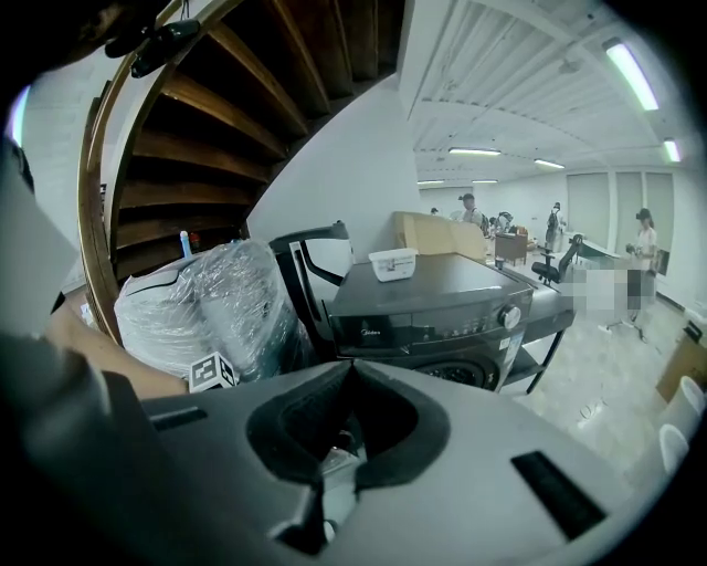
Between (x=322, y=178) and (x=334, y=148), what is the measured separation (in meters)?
0.290

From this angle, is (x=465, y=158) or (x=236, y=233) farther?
(x=465, y=158)

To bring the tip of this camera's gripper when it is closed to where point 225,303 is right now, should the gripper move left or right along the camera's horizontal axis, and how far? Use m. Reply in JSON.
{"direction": "left", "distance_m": 0.318}

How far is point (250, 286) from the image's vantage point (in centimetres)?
45.5

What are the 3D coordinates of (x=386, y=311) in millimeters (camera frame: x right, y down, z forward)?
(79, 70, 382)

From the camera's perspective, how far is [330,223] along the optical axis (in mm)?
1506

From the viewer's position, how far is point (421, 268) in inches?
26.03

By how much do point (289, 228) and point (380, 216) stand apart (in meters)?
0.876

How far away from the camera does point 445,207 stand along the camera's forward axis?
527.0cm

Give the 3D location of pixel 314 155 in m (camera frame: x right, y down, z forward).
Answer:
(-0.337, -1.119, 1.258)

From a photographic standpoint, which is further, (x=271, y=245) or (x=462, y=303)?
(x=271, y=245)

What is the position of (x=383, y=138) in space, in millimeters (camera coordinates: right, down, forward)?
(282, -1269, 1206)

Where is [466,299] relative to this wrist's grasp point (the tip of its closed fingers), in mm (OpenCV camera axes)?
(289, -9, 256)

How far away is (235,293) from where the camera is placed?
399mm

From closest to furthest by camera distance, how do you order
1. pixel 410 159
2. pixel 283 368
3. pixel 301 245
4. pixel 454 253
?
pixel 283 368
pixel 454 253
pixel 301 245
pixel 410 159

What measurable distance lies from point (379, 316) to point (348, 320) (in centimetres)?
7.6

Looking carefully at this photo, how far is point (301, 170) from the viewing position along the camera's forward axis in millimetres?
1317

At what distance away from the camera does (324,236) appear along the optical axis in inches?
41.28

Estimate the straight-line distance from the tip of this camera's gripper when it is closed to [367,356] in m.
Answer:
0.359

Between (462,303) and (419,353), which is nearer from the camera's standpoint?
(462,303)

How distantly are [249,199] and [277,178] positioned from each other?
1.118 ft

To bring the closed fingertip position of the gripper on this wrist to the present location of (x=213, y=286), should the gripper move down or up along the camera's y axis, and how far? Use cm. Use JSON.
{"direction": "up", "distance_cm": 3.9}

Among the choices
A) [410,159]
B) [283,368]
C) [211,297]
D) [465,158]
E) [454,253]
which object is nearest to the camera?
[211,297]

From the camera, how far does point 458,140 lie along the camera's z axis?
2.395 metres

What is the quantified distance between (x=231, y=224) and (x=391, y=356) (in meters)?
1.793

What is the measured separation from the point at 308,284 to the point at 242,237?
112.3 cm

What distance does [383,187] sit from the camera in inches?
54.26
